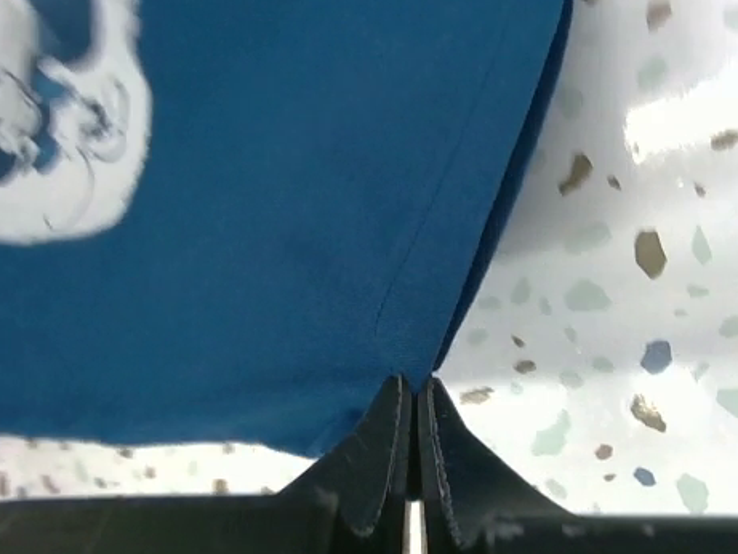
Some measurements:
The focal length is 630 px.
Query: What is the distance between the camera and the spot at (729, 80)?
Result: roughly 240mm
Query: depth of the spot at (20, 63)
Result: roughly 407mm
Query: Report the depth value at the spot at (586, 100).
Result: roughly 269mm
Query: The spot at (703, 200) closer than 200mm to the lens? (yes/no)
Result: no
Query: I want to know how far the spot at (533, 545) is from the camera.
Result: roughly 31mm
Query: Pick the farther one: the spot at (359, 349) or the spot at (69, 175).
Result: the spot at (69, 175)
